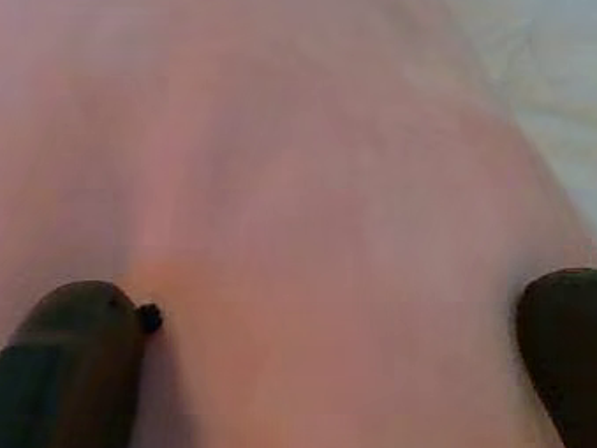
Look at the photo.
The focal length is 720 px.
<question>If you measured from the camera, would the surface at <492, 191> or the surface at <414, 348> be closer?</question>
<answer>That's the surface at <414, 348>.</answer>
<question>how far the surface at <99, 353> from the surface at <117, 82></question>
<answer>My estimate is 68 mm.</answer>
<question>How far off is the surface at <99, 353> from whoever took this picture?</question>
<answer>About 78 mm from the camera.</answer>
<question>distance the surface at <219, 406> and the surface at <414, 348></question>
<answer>approx 28 mm</answer>
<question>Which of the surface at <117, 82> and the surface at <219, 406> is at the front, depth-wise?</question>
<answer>The surface at <219, 406> is closest.</answer>
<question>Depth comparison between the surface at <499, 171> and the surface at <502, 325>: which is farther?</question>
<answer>The more distant is the surface at <499, 171>.</answer>
